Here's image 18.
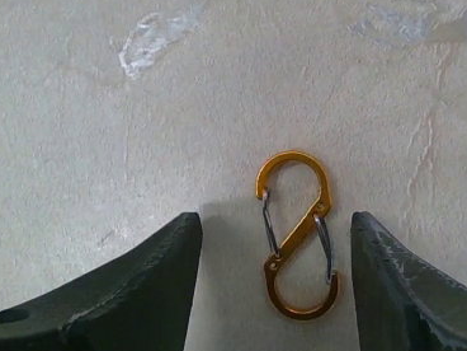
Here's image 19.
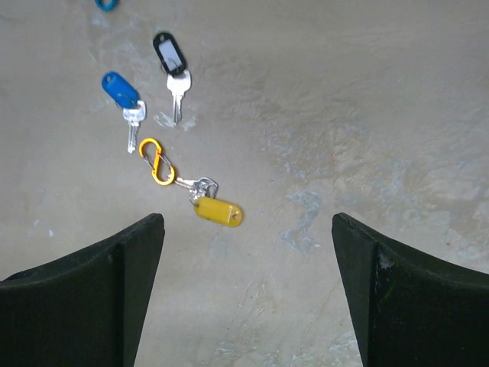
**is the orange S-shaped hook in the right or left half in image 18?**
Right.

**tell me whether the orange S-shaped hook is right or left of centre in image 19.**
Left.

